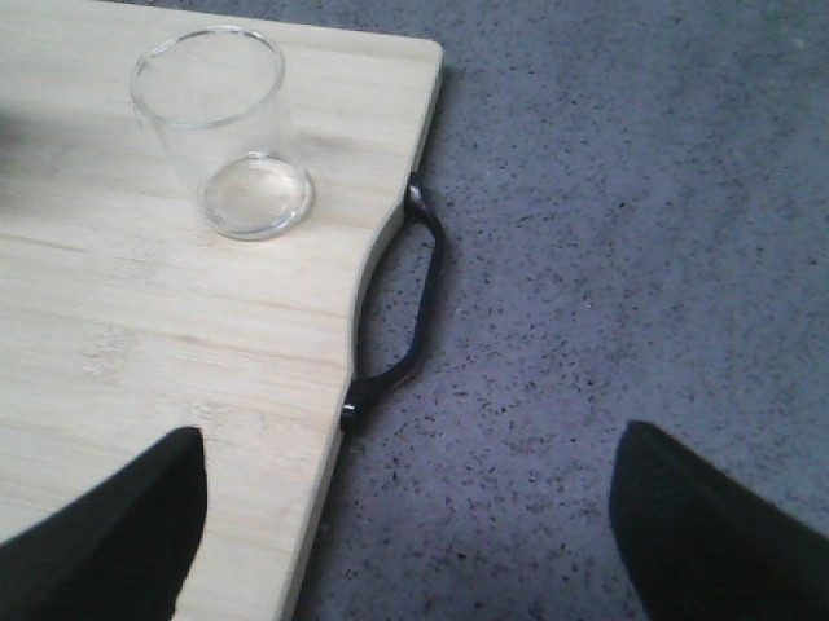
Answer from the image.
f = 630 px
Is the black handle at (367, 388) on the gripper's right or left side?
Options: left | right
left
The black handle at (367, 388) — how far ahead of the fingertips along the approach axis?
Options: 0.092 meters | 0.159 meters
0.092 meters
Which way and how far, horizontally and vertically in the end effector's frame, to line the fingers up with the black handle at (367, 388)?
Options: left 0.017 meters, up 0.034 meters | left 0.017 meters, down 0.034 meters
left 0.017 meters, down 0.034 meters
